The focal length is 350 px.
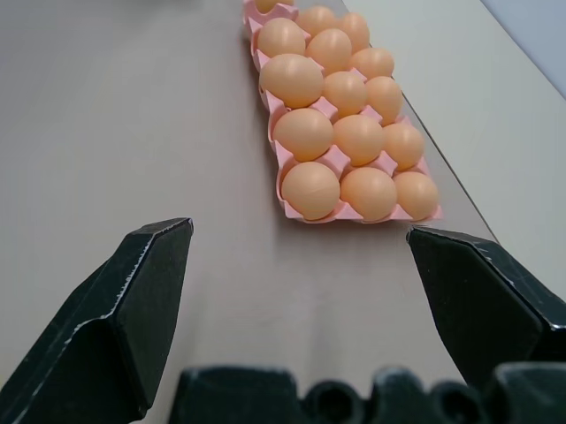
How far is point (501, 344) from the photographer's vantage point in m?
0.066

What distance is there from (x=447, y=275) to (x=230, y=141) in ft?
0.690

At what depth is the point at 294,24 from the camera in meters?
0.287

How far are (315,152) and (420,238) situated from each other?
158mm

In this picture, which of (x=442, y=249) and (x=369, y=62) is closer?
(x=442, y=249)

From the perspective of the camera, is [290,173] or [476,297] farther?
[290,173]

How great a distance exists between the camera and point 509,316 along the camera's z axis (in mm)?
63

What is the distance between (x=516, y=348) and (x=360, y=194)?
0.582 feet

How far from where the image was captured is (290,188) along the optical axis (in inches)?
8.83

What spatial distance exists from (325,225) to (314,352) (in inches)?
3.63

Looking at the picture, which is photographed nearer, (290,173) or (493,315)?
(493,315)

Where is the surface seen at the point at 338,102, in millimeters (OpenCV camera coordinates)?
(46, -85, 274)

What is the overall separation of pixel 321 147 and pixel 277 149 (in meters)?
0.031

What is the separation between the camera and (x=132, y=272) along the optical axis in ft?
0.210

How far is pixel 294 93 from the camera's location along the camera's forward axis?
25.8cm

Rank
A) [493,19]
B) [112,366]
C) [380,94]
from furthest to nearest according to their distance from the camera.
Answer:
[493,19] → [380,94] → [112,366]

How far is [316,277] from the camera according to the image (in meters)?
0.226

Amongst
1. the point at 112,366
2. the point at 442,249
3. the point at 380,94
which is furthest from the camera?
the point at 380,94

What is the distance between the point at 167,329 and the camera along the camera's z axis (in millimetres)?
80

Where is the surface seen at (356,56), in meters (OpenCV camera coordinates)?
(0.071, -0.141, 0.319)

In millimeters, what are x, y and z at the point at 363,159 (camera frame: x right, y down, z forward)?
(62, -38, 259)

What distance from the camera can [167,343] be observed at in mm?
80

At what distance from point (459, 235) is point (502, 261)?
16mm
